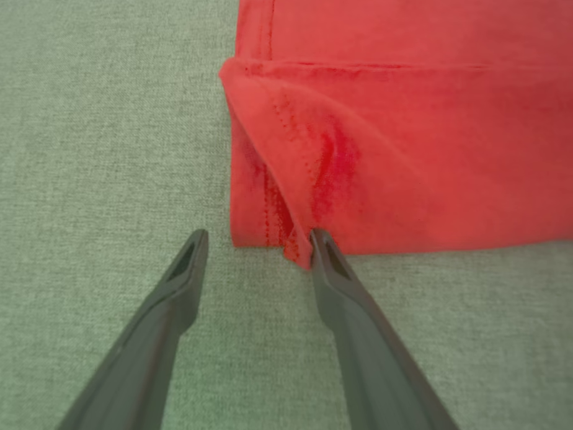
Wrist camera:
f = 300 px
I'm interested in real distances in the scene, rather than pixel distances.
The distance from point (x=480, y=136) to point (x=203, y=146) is 11cm.
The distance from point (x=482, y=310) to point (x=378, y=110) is 9cm.
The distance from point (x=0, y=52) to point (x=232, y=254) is 17cm.
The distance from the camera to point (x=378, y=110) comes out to 13cm.
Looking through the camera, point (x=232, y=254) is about 11cm away.
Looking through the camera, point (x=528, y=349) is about 10cm away.
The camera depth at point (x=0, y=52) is 14cm.
